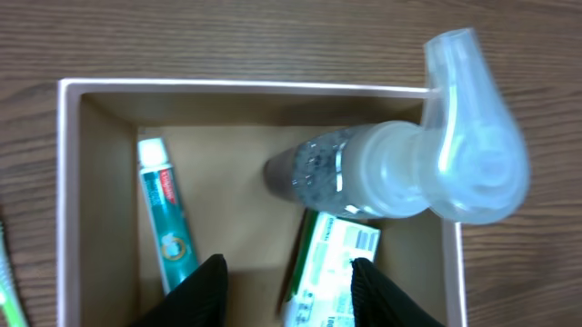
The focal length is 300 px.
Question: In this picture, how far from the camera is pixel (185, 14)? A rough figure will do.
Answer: 23 cm

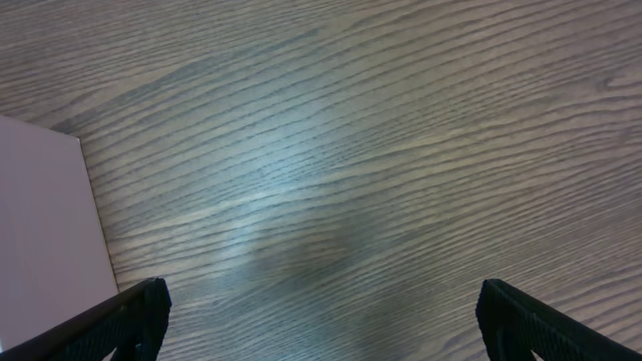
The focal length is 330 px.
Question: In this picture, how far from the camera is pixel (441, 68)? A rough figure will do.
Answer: 29 cm

